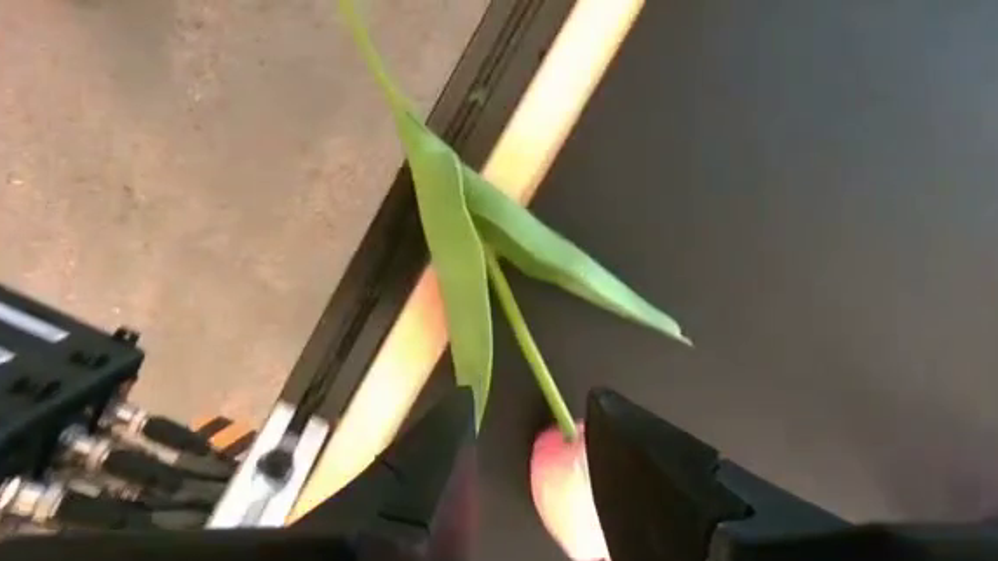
Align with the blossom near (565, 497): left or right? Right for the blossom near (565, 497).
Please estimate how far the blossom near (565, 497) lies ahead of the gripper tips along its pointing axis. About 1.8 in, forward only.
